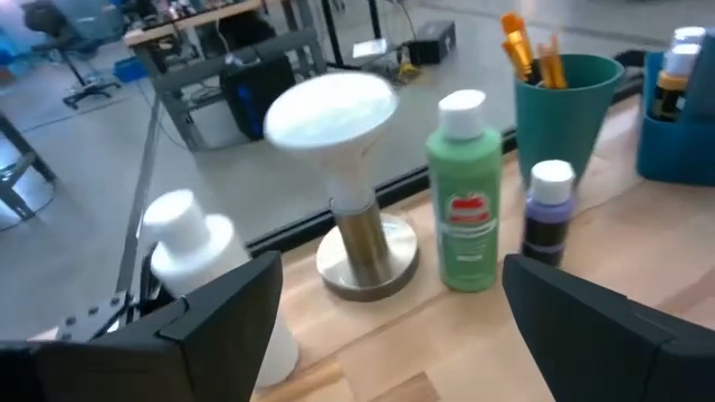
[request] Relative to the white bottle at (x=199, y=251), does the gripper go toward or away from it when sliding slightly left in the camera's view?
[reply] toward
[request] Would turning the camera to the right make the blue tray at (x=676, y=144) drift toward the edge of the frame?
[reply] no
